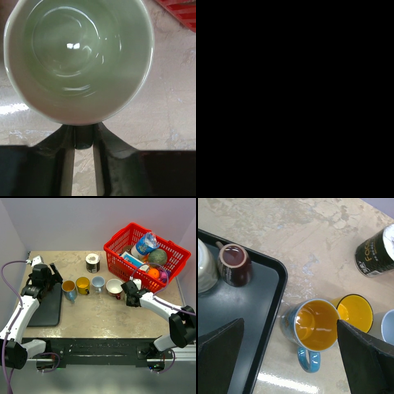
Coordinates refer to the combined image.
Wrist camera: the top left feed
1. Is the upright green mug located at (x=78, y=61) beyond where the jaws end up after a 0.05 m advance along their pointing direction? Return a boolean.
true
